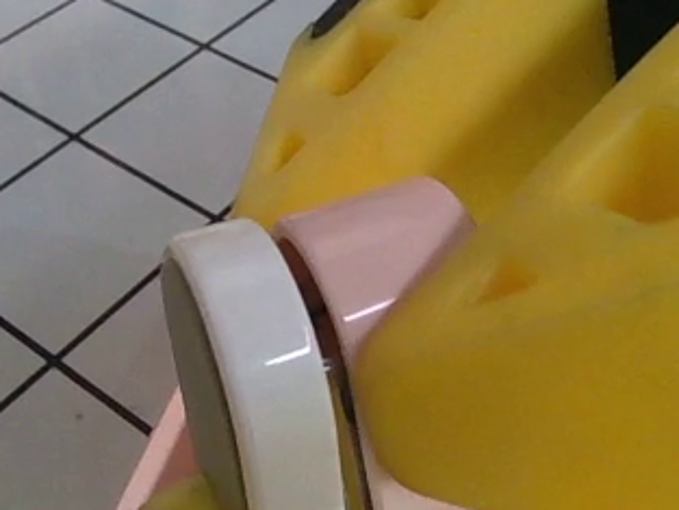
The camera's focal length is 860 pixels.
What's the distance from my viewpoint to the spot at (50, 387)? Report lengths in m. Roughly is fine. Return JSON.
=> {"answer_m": 0.35}
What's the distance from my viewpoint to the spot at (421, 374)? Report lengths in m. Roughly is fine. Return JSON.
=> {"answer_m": 0.07}
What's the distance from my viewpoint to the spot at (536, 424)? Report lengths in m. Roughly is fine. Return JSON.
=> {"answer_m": 0.06}
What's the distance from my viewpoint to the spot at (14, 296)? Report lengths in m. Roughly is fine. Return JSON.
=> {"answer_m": 0.38}
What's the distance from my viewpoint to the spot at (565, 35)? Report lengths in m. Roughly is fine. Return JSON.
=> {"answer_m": 0.10}
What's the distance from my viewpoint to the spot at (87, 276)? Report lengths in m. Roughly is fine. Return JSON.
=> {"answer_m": 0.38}
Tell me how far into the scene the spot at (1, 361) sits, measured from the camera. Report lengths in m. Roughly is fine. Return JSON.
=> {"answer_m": 0.35}
